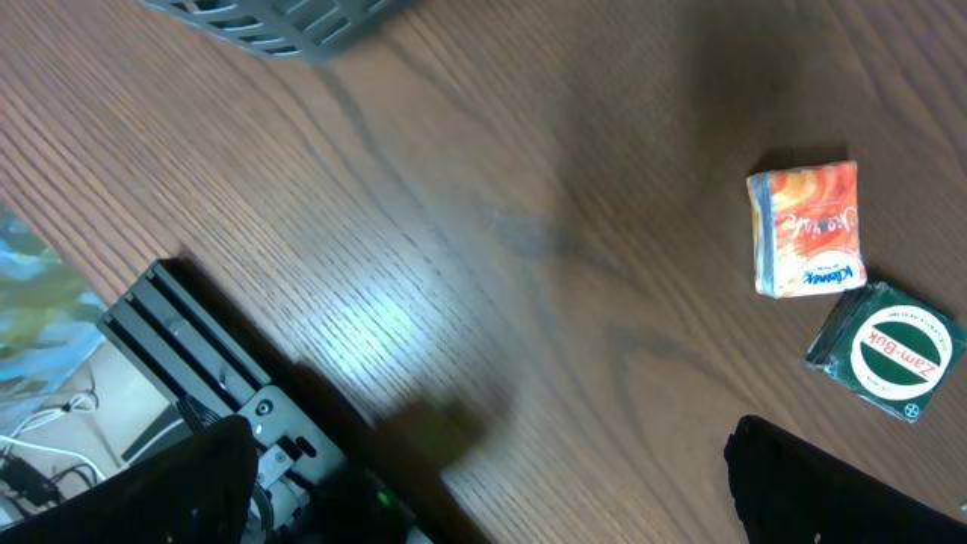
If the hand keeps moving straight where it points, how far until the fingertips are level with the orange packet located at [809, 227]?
Around 186 mm
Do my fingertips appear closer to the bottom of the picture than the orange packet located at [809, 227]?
Yes
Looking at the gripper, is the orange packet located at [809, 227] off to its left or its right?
Right
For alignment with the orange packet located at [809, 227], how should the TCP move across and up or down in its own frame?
Right: 181 mm, down: 24 mm
